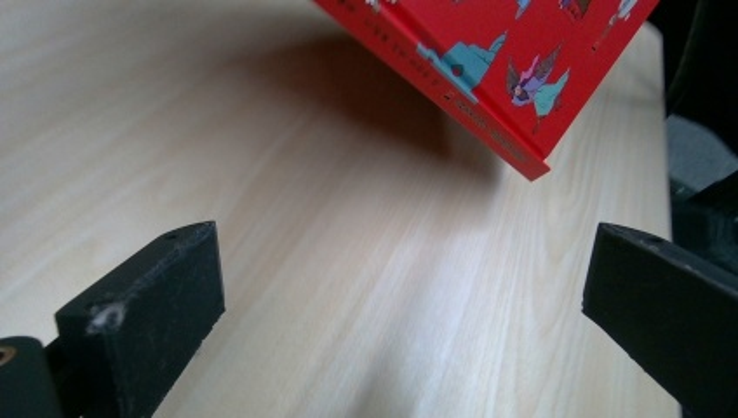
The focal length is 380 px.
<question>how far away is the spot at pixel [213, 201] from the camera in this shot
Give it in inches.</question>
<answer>6.9 in</answer>
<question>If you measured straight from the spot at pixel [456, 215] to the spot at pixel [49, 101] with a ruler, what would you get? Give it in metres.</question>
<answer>0.213 m</answer>
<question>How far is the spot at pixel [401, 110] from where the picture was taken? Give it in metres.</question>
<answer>0.238 m</answer>
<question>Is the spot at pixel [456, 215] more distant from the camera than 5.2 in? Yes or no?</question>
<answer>yes</answer>
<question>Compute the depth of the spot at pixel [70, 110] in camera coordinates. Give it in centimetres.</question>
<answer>18.5 cm</answer>
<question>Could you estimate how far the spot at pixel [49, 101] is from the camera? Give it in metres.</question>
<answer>0.185 m</answer>
